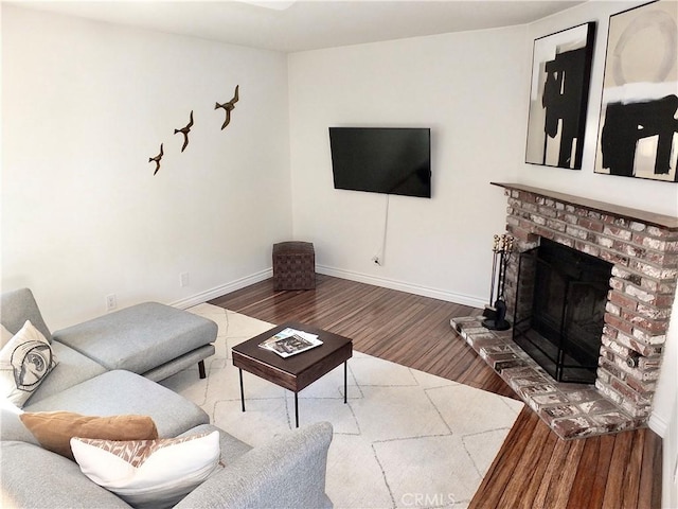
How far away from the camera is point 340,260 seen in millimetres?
5426

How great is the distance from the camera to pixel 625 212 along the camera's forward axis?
260 centimetres

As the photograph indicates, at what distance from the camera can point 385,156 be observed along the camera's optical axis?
463 cm

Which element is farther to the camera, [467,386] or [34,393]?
[467,386]

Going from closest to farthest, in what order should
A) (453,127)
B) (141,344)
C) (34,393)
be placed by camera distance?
(34,393) < (141,344) < (453,127)

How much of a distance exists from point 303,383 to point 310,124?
3.43 meters

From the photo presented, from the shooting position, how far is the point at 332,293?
16.3ft

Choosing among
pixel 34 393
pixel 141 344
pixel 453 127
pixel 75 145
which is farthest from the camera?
pixel 453 127

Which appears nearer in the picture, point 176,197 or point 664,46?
point 664,46

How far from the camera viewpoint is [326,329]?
161 inches

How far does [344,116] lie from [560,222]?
255cm

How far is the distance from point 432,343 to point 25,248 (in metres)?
3.12

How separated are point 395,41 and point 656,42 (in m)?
2.41

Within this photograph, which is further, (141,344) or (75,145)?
(75,145)

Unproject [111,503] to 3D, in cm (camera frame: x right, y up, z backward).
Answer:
(-64, -69, -131)

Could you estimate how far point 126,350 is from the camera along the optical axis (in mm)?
2756

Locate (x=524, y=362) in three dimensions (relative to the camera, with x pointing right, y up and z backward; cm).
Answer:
(131, -76, -330)

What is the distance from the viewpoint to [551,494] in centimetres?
222

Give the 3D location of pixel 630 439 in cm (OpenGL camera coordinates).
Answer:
(162, -103, -259)

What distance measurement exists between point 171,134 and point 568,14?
3263 mm

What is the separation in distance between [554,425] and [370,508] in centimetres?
119

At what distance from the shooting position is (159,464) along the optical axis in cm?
138

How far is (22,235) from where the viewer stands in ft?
10.8
